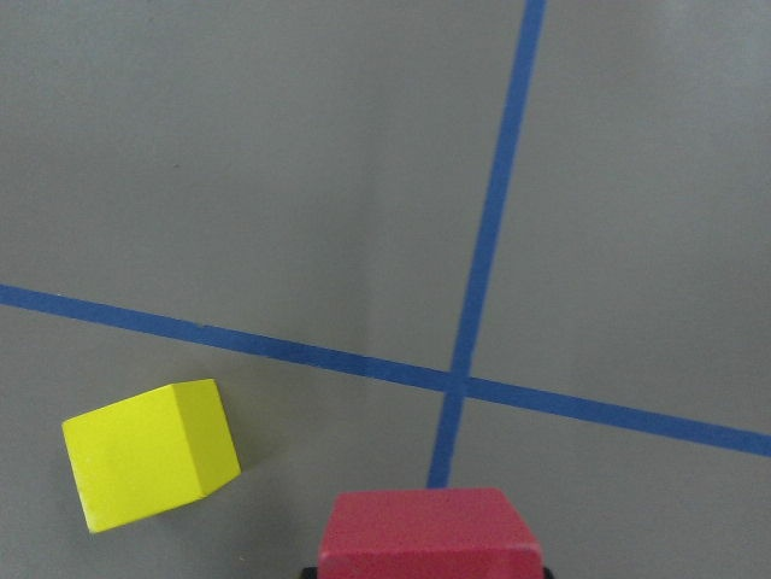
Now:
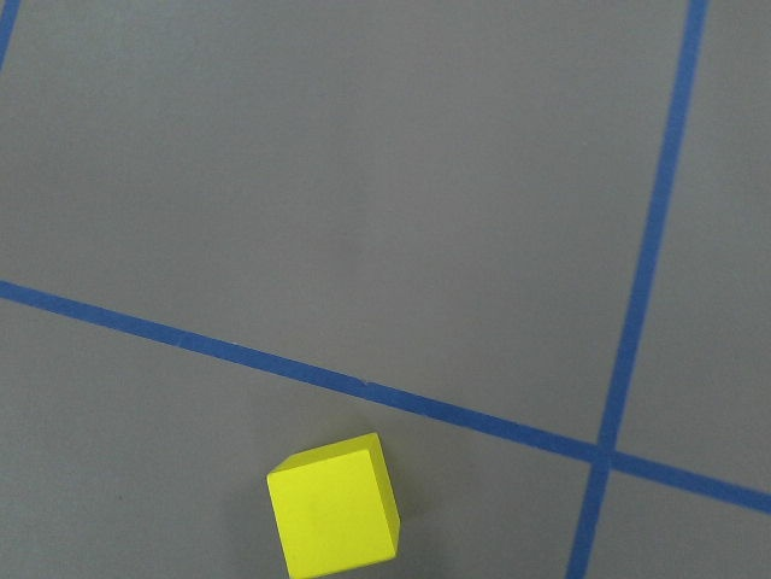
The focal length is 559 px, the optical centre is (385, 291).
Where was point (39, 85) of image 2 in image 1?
out of view
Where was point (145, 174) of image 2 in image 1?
out of view
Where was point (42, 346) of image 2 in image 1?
out of view
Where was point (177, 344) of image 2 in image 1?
out of view
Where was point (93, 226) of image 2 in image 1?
out of view
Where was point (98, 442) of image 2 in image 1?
out of view
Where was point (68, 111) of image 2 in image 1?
out of view
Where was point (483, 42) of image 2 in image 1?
out of view
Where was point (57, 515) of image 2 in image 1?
out of view
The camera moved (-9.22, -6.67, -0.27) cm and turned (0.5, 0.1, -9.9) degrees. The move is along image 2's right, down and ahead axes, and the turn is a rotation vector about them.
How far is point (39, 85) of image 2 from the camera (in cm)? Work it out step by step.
Match in image 1: out of view, so can't triangulate
Depth by eye ≈ 30.4 cm
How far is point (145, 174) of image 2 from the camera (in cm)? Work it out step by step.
Match in image 1: out of view, so can't triangulate
Depth by eye ≈ 29.6 cm
